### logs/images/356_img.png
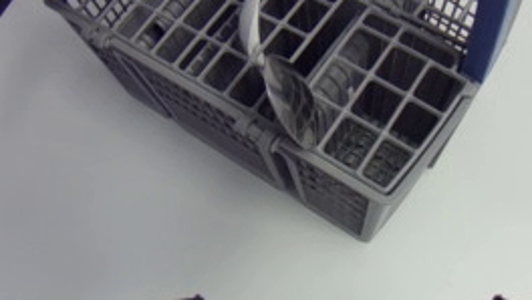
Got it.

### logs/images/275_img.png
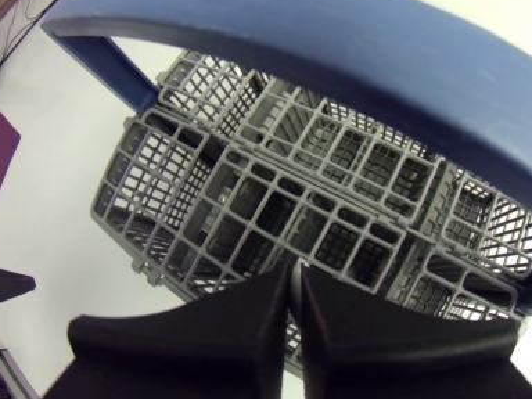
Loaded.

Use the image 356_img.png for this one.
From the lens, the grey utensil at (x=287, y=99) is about 6 inches away.
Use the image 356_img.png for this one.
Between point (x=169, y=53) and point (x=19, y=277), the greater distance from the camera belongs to point (x=19, y=277).
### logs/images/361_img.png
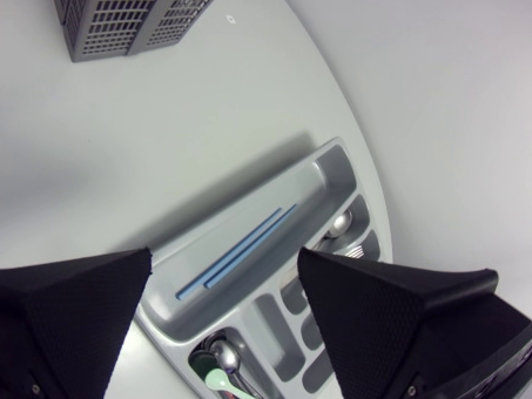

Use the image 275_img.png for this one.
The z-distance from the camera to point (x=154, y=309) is 11 inches.
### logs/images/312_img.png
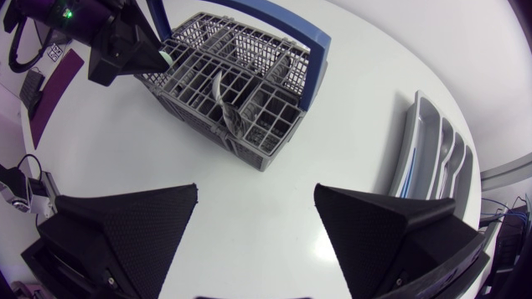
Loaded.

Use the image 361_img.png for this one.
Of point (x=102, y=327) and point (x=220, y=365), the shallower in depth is point (x=102, y=327).
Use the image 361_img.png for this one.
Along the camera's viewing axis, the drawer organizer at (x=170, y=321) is 9 inches out.
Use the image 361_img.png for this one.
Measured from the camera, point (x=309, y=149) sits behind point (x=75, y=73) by 9 inches.
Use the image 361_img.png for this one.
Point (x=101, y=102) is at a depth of 8 inches.
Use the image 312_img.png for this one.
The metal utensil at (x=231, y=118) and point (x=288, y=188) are 7 inches apart.
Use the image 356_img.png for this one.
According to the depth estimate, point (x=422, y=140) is 7 inches from the camera.
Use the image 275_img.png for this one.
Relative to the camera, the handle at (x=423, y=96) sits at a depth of 1 inch.
